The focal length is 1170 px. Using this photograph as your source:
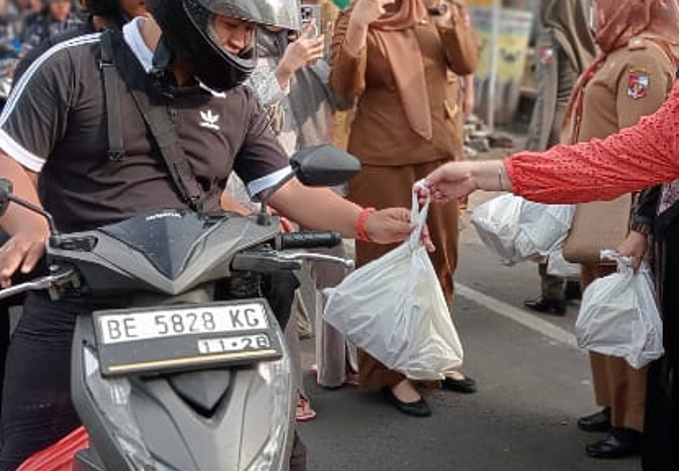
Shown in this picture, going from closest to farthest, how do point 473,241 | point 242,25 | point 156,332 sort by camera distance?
point 156,332 → point 242,25 → point 473,241

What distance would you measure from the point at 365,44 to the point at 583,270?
1.34 m

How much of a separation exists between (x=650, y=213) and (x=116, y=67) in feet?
6.34

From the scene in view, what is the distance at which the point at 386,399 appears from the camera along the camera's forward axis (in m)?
5.22

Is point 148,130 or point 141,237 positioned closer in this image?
point 141,237

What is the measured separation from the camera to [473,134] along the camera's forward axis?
11.1 m

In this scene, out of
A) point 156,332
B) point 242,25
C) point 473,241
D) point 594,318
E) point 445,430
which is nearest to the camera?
point 156,332

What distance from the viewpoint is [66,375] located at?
2747mm

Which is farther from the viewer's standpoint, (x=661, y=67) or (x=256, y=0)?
(x=661, y=67)

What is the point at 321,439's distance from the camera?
15.7 ft

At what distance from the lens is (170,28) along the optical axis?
262 cm

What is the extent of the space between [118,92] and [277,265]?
30.8 inches

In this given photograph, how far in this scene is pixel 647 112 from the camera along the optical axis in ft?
13.7

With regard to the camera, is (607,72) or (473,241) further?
(473,241)

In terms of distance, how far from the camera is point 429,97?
5260 mm

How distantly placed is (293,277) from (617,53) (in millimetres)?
2196

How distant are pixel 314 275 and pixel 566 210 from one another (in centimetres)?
119

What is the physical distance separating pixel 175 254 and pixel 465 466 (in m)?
2.52

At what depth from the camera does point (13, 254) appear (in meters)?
2.51

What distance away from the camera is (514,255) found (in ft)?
18.5

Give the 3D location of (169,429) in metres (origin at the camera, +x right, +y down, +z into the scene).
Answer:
(-0.29, 0.33, 2.05)

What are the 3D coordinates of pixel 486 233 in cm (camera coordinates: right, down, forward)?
(72, -1, 573)

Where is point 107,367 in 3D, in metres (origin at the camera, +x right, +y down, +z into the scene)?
(-0.40, 0.23, 2.09)
